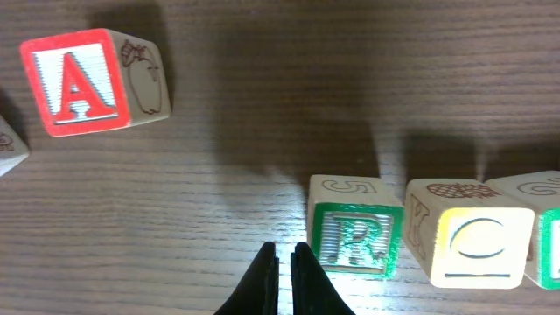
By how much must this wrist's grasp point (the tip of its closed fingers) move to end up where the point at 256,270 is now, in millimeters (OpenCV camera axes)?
(-6, -4, -21)

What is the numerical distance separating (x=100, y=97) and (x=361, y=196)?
0.092 metres

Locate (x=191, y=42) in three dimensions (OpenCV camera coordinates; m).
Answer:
(-0.036, -0.046, 0.112)

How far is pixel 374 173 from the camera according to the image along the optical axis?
0.121 meters

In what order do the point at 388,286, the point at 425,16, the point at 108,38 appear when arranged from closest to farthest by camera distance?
the point at 108,38, the point at 425,16, the point at 388,286

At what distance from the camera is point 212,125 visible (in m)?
0.120

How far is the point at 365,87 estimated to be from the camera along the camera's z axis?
0.369 ft

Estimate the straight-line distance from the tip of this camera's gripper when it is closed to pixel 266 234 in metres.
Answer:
0.035

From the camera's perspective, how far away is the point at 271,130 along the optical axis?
119 mm

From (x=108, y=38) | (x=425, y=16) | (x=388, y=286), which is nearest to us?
(x=108, y=38)

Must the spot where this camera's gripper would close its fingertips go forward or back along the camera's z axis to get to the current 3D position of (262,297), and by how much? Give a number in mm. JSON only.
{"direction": "back", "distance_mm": 29}

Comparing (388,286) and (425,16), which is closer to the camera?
(425,16)

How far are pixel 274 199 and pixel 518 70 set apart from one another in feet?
0.358

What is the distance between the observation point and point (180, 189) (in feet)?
0.417

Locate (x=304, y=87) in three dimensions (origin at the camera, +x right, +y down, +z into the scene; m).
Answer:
(0.009, -0.028, 0.114)

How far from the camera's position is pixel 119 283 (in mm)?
141

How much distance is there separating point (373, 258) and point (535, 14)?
0.351ft

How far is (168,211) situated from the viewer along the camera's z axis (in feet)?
0.427

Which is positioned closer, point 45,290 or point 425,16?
point 425,16

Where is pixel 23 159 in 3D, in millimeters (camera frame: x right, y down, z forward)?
(-117, 1, 128)

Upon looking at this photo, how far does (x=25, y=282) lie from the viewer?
0.144 m

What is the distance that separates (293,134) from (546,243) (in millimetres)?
94

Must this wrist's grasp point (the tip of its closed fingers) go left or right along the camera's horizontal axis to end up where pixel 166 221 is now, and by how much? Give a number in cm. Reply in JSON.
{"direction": "left", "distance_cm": 5.3}

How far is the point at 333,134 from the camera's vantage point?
0.118 metres

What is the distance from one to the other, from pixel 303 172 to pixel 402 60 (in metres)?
0.059

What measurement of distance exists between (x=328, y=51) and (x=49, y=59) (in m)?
0.093
